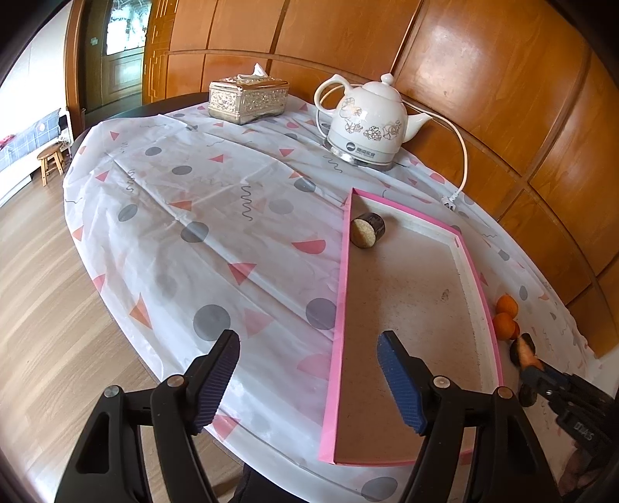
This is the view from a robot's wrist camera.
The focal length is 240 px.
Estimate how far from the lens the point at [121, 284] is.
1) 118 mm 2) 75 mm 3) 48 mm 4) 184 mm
4

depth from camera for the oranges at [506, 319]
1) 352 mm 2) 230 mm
2

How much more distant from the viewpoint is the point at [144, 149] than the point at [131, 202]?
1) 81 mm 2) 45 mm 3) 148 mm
1

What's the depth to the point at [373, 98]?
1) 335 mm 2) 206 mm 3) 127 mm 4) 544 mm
1

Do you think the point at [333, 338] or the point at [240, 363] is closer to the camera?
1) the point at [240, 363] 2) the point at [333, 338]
1

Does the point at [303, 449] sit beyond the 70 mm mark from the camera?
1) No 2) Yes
2

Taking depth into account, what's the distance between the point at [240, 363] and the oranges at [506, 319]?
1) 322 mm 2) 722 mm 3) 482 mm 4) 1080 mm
1

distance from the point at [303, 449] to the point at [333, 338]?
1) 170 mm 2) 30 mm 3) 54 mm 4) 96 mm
4

